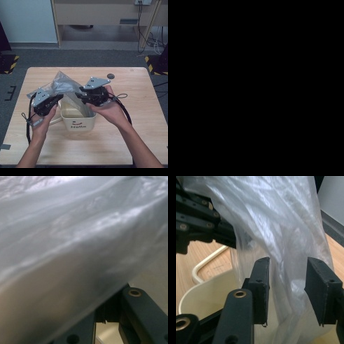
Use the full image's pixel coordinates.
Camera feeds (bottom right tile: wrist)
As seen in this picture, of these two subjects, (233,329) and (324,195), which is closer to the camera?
(233,329)

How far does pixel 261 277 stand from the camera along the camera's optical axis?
78mm

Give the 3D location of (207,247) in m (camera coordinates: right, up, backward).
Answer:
(-0.140, 0.033, -0.427)

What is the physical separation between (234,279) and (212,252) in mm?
223

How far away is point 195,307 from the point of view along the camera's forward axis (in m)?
0.20

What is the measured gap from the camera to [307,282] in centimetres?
9.7

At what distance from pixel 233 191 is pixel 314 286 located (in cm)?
10.9

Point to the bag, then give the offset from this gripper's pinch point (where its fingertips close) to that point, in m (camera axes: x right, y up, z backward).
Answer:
(274, 228), offset (-0.008, 0.032, -0.016)

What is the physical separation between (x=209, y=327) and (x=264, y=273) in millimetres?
36

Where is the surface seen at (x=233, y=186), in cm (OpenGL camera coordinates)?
(-2.3, 6.7, -14.0)

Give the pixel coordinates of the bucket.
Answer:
[207,294]

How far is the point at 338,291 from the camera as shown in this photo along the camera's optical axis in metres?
0.07

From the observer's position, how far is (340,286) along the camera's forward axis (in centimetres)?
7.0

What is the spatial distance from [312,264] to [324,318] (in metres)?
0.03

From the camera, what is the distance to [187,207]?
0.528 ft

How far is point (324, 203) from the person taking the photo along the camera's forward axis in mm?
1579

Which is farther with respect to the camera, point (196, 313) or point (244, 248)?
point (196, 313)

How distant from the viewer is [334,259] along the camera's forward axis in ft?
1.40

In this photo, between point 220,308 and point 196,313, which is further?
point 220,308
